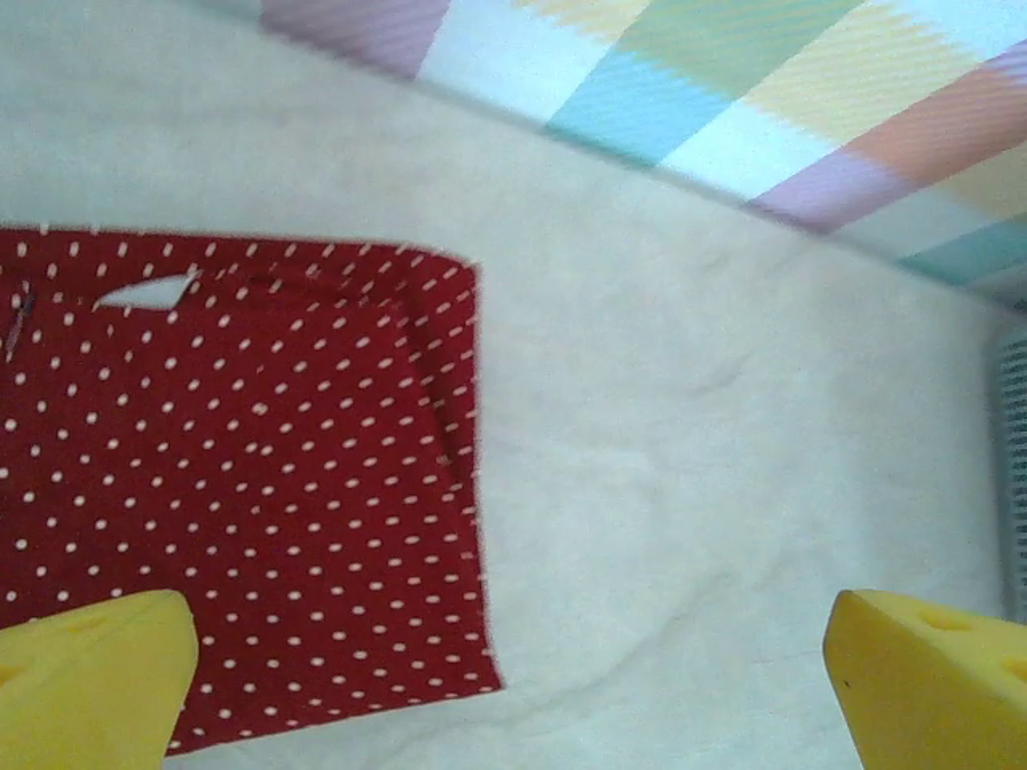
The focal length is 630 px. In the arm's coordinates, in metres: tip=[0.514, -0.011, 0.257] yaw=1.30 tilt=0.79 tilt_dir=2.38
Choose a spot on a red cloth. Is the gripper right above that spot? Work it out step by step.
Red cloth: at (254, 449)
Spot straight below the gripper: (311, 567)
Error right in the picture ≈ -0.025 m
Error up in the picture ≈ 0.047 m
Picture right, in the arm's axes = (cos(yaw), sin(yaw)) = (cos(1.30), sin(1.30)) = (0.267, 0.964)
Picture up, in the arm's axes = (-sin(yaw), cos(yaw)) = (-0.964, 0.267)
Move = error right * picture right + error up * picture up = -0.025 * (0.267, 0.964) + 0.047 * (-0.964, 0.267) = (-0.052, -0.012) m
Target = tip + move = (0.514, -0.011) + (-0.052, -0.012) = (0.462, -0.023) m
Distance to move = sqrt((-0.052)^2 + (-0.012)^2) = 0.053 m
Lined up (within 0.02 m)? 0.053 >= 0.02, so no
